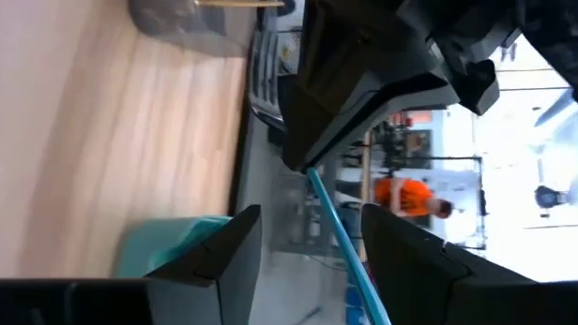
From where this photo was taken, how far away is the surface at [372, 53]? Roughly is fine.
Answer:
11 cm
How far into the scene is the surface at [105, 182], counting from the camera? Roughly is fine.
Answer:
27 cm
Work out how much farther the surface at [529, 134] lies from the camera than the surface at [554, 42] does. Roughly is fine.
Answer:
341 cm
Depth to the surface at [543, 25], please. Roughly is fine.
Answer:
10 cm
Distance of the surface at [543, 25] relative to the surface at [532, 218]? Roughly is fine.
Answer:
428 cm
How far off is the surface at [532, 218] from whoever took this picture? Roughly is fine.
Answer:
339 cm
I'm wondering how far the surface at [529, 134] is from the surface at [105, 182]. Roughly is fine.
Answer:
441 cm
